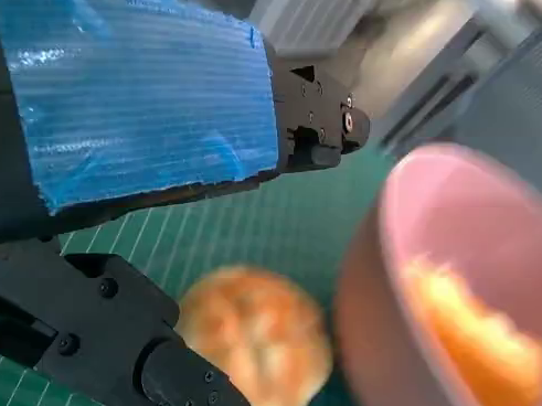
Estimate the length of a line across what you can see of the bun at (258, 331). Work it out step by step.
Physical size ≈ 7.1 cm
Edge pixels: (208, 273), (314, 396)
Apparent size = √((314 − 208)² + (396 − 273)²) = 162 px
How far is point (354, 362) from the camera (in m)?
0.188
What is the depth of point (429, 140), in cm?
104.2
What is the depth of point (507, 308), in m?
0.292
